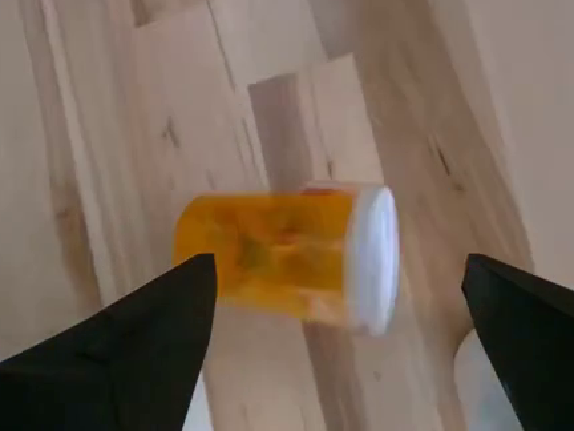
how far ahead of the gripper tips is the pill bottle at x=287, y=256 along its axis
2.3 centimetres
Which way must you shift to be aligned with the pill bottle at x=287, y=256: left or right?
left
